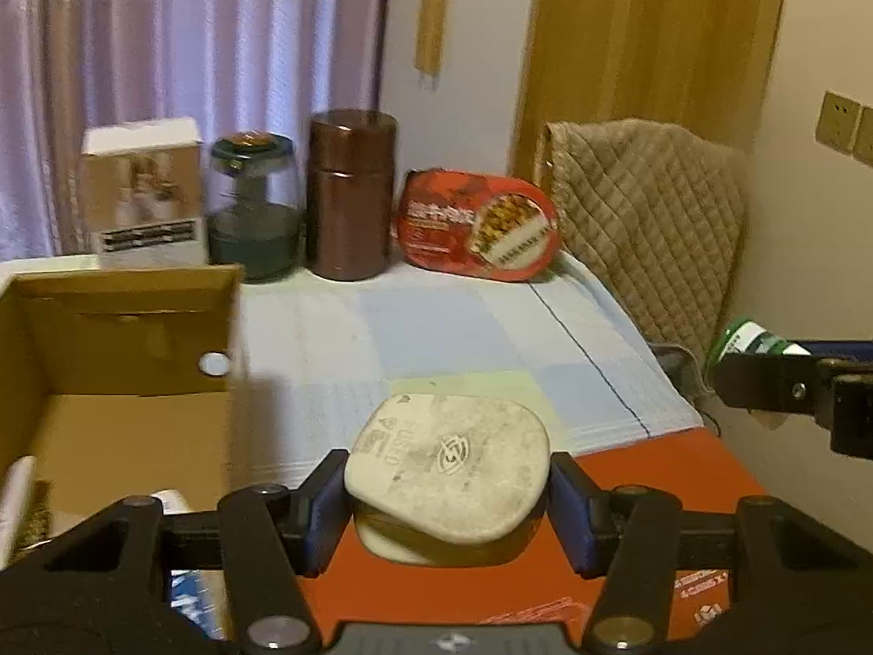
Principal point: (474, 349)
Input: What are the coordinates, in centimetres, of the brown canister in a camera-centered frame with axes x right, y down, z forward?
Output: (-11.7, -19.9, 64.3)
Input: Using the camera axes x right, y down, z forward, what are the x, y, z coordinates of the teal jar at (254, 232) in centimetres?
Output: (-23.1, -10.0, 65.2)
